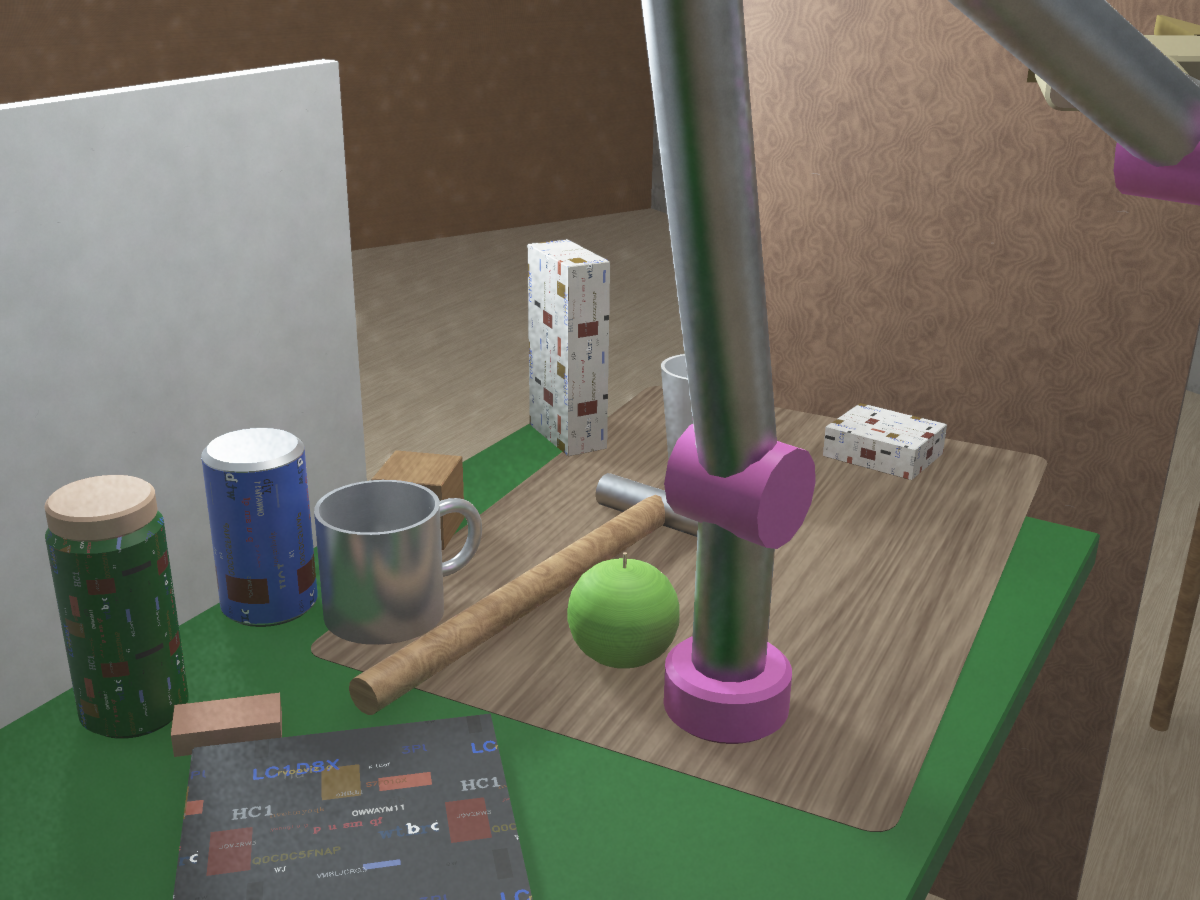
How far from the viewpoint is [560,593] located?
90.1 cm

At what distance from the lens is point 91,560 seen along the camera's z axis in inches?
27.06

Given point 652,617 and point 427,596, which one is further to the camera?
point 427,596

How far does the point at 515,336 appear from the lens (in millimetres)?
3707

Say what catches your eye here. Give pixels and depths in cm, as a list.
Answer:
- can (260, 526): 82.2 cm
- box (884, 441): 108.6 cm

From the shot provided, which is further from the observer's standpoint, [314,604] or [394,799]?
[314,604]

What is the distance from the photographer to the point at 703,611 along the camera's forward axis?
0.732 meters

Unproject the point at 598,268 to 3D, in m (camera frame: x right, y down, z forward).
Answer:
(-0.001, -0.153, 1.063)

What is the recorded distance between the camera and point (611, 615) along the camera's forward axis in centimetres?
77.9

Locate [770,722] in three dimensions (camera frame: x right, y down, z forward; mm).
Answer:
(100, 160, 742)

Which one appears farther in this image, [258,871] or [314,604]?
[314,604]

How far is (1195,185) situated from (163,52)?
12.776 ft

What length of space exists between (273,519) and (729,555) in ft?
1.014

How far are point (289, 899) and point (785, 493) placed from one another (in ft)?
1.073

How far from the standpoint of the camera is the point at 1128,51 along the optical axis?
0.609 metres

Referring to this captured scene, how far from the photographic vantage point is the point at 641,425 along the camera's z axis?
3.896ft

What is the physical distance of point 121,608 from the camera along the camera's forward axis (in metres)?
0.703

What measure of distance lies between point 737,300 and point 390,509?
35.7cm
